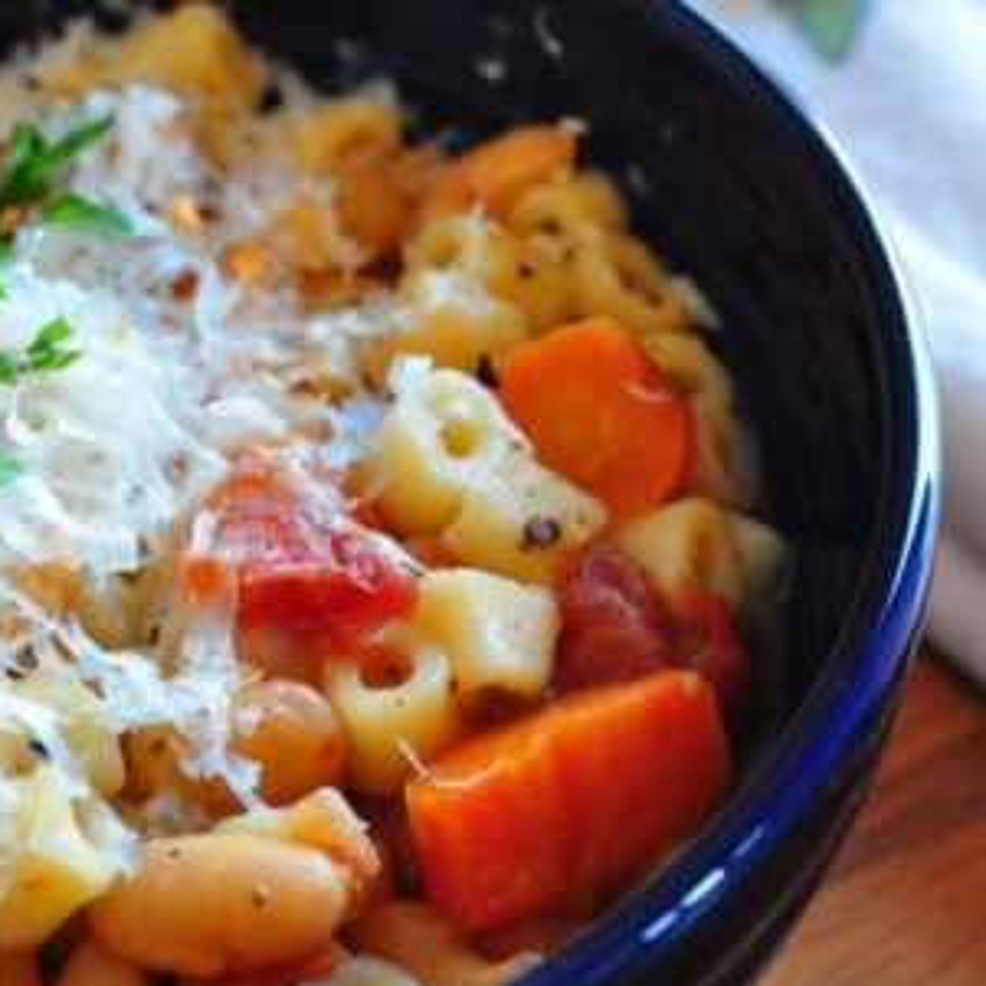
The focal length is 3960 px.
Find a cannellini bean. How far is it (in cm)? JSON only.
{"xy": [224, 905], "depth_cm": 23.9}
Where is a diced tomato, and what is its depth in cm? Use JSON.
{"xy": [303, 558], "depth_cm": 25.9}
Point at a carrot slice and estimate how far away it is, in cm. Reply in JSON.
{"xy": [568, 800], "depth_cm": 25.0}
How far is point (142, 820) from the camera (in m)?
0.251
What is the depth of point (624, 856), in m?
0.252
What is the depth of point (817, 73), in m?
0.344
